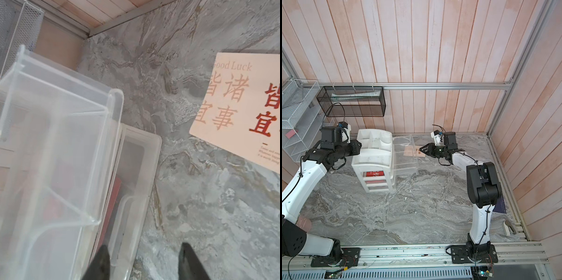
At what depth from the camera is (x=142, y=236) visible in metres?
0.300

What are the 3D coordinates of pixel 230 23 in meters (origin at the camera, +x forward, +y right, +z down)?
(0.256, 0.106, -0.128)

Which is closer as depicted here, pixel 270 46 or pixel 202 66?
pixel 270 46

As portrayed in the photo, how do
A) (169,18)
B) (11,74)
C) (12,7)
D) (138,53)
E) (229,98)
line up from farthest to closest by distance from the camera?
(12,7) → (138,53) → (169,18) → (229,98) → (11,74)

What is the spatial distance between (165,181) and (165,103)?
0.102 m

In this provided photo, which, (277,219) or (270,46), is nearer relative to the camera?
(277,219)

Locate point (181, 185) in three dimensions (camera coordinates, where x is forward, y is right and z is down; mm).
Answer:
(266, 48, 49)

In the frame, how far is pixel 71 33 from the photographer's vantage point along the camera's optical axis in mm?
683

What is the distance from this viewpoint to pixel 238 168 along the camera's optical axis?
0.698ft

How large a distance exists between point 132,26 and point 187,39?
19.5cm

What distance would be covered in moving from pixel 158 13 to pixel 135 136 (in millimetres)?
230

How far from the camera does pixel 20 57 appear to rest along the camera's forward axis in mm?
151

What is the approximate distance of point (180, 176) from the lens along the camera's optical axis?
26.9 centimetres

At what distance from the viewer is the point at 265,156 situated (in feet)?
0.624

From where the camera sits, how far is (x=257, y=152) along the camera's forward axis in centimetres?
19.6

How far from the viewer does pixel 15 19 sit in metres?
0.577

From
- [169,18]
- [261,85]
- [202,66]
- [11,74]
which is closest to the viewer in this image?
[11,74]

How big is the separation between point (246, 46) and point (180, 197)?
17.0 cm

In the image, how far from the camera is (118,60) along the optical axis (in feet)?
1.567

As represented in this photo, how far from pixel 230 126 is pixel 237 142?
0.020 meters

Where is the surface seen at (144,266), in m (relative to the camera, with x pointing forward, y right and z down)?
(0.286, 0.006, 0.145)

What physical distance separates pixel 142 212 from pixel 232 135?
15.4 cm

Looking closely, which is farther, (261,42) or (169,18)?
(169,18)
